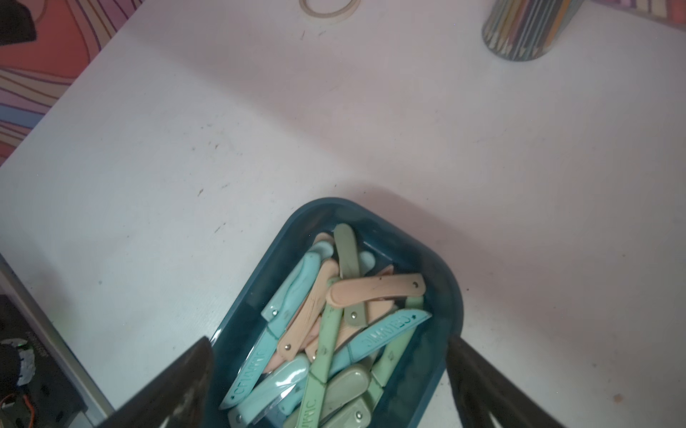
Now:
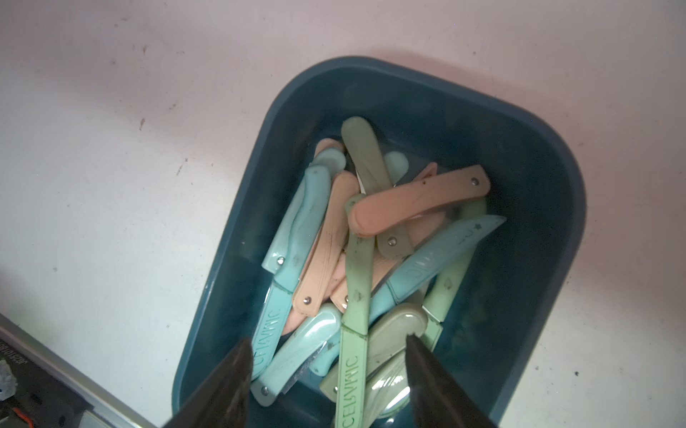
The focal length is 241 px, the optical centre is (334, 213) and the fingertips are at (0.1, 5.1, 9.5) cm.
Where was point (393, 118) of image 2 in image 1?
[368, 228]
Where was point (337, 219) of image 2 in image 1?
[320, 291]
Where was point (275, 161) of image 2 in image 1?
[286, 244]
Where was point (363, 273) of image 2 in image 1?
[330, 334]
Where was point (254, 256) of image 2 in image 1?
[257, 305]
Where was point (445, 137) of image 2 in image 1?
[399, 250]
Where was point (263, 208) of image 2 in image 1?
[270, 272]
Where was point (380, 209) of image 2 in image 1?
[348, 291]
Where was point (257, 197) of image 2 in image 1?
[269, 265]
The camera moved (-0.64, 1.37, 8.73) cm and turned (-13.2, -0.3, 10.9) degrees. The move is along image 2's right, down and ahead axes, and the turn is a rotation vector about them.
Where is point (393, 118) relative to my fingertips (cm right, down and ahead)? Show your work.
In image 1: (368, 228)
Lens distortion: small, but non-square pixels can throw off triangulation
Estimated depth: about 16.7 cm
Right of the camera: about 4.1 cm
Down from the camera: about -6.2 cm
From the fingertips = (right, down, depth) - fingertips = (4.1, -6.2, 16.7) - (0.1, 5.1, 9.5) = (4.0, -11.3, 7.2) cm
Would closing now pinch that exact spot? no
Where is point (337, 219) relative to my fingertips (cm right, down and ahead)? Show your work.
In image 1: (320, 291)
Lens distortion: small, but non-square pixels can throw off triangulation
Estimated depth: about 18.4 cm
Right of the camera = (x - centre x) * depth / focal length = (337 - 334) * 18.4 / 241 = 0.2 cm
Down from the camera = (y - centre y) * depth / focal length = (219 - 213) * 18.4 / 241 = 0.5 cm
From the fingertips = (right, down, depth) - fingertips = (0.2, 0.5, 18.4) - (0.1, 5.1, 9.5) = (0.1, -4.6, 8.9) cm
Would closing now pinch that exact spot? no
